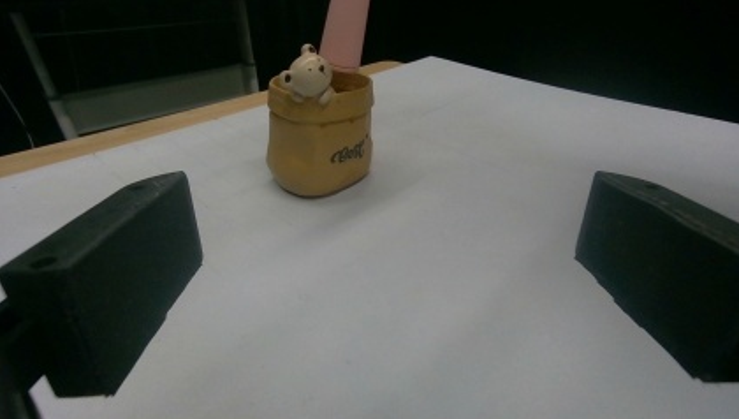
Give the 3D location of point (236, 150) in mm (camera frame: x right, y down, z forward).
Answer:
(-125, -55, 359)

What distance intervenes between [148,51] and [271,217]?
1.628m

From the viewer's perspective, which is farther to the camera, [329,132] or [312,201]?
[312,201]

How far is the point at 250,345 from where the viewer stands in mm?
185

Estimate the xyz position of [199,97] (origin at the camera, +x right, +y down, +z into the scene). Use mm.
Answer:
(-771, -508, 1731)

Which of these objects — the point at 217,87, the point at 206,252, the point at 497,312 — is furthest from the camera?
the point at 217,87

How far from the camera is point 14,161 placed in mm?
364

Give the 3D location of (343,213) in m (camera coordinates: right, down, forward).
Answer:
(-0.018, 0.003, 0.278)

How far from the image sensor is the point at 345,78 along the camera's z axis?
1.004ft

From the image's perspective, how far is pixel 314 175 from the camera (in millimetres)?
279

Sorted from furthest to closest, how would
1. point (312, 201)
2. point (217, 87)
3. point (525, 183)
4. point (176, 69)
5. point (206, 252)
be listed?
1. point (217, 87)
2. point (176, 69)
3. point (525, 183)
4. point (312, 201)
5. point (206, 252)

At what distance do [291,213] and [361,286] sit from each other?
0.087 meters

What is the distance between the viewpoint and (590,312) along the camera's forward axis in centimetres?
20.7

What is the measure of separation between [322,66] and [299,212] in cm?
10.2

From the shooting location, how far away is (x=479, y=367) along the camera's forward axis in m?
0.178

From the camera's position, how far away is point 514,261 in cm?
24.0

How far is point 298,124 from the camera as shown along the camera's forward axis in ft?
0.860

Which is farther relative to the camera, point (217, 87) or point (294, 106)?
point (217, 87)

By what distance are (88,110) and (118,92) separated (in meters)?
0.128

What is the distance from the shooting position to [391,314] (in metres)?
0.203

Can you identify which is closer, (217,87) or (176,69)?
(176,69)

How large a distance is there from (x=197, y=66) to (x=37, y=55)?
55.0 cm

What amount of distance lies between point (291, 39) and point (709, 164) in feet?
6.150
